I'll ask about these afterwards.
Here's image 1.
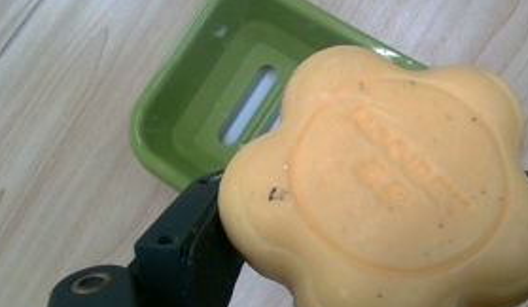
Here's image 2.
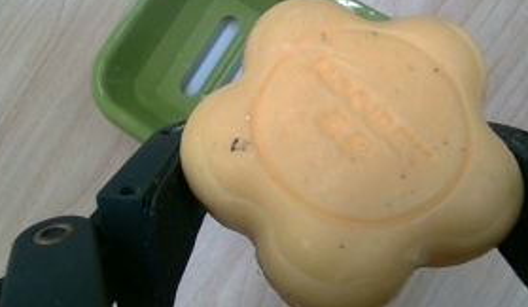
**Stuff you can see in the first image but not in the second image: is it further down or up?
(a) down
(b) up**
(b)

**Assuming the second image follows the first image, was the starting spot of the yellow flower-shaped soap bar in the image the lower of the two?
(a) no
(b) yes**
(b)

